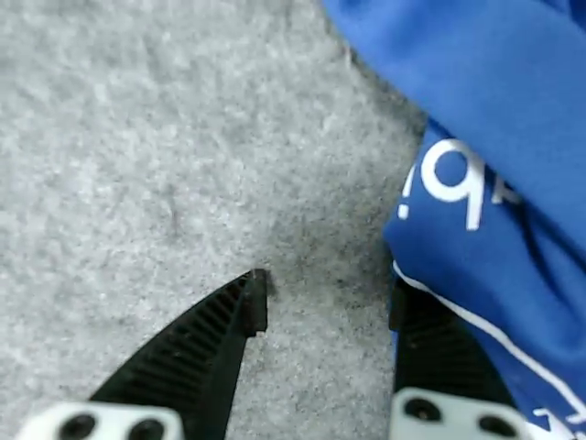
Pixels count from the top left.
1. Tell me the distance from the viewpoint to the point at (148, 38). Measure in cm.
It's 10.2 centimeters away.
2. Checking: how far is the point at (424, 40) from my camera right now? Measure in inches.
3.9 inches, roughly.
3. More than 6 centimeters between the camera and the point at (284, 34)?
yes
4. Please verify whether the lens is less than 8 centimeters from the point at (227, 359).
no
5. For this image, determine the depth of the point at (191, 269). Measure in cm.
About 12.5 centimeters from the camera.
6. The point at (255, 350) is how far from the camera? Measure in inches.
Looks like 5.3 inches.
